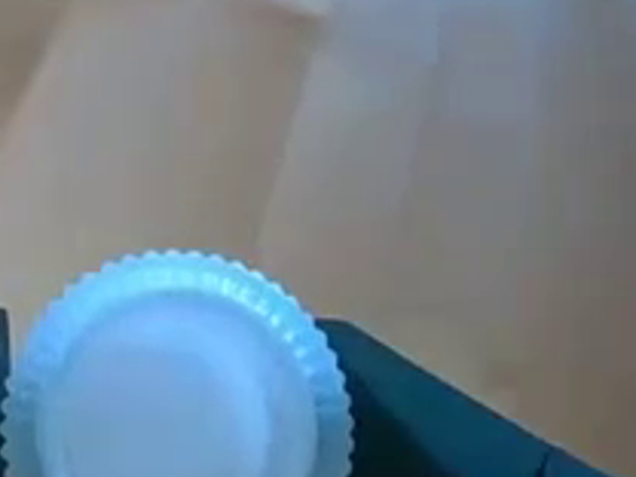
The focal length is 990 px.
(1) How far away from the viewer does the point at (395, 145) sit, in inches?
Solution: 14.9 inches or so.
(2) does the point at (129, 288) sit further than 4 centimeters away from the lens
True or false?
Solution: True
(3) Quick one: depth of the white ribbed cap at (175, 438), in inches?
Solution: About 3.5 inches from the camera.
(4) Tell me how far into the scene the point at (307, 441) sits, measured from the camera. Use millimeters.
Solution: The point at (307, 441) sits about 92 millimeters away.
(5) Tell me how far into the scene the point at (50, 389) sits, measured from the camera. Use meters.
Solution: About 0.087 meters.
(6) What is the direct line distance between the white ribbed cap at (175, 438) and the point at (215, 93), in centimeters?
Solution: Approximately 28.1 centimeters.
